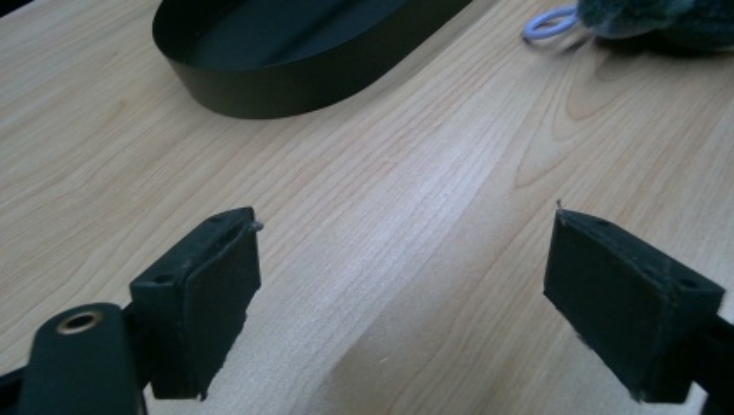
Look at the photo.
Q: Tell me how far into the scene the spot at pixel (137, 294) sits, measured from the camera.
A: That's 0.065 m.
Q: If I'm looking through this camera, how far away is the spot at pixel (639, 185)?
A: Roughly 0.140 m from the viewpoint.
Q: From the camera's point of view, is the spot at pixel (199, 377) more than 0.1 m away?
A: no
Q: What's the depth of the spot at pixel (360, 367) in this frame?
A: Approximately 0.121 m.
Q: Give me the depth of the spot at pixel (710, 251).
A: It's 0.123 m away.
